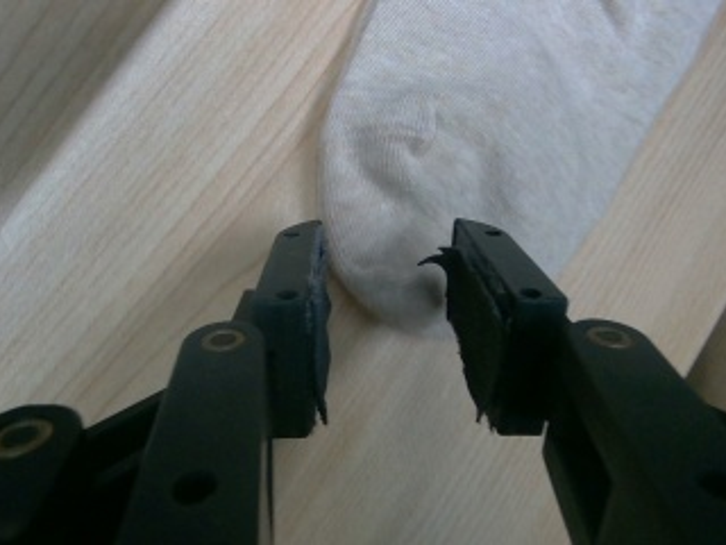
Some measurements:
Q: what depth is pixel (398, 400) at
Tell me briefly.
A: The range from the camera to pixel (398, 400) is 126 millimeters.
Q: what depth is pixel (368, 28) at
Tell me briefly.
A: The range from the camera to pixel (368, 28) is 118 millimeters.
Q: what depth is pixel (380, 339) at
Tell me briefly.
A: The range from the camera to pixel (380, 339) is 122 millimeters.
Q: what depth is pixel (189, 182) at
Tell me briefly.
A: The range from the camera to pixel (189, 182) is 109 millimeters.
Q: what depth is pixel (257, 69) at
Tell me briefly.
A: The range from the camera to pixel (257, 69) is 111 millimeters.
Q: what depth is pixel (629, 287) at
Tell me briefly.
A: The range from the camera to pixel (629, 287) is 146 millimeters.
